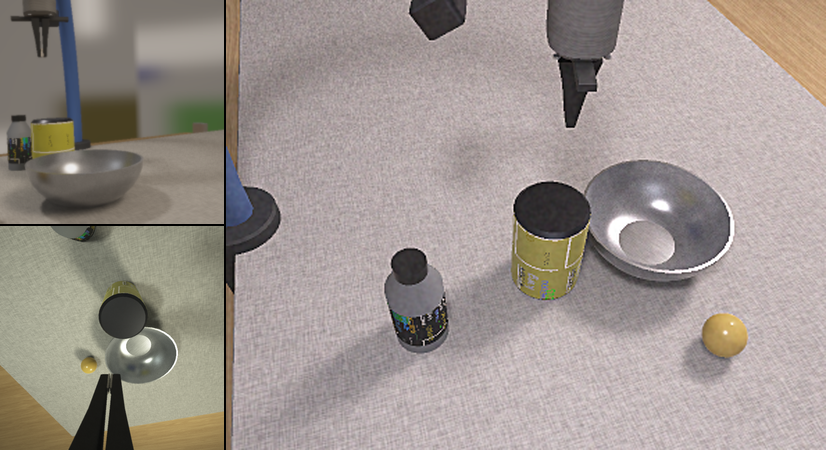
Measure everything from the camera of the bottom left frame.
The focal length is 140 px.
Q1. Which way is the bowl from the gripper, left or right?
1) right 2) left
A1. 1

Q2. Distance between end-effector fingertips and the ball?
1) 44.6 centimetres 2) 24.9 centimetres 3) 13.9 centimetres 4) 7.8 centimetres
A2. 2

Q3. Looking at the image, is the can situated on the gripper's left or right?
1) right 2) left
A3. 1

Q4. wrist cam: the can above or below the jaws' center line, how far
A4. up by 1.6 centimetres

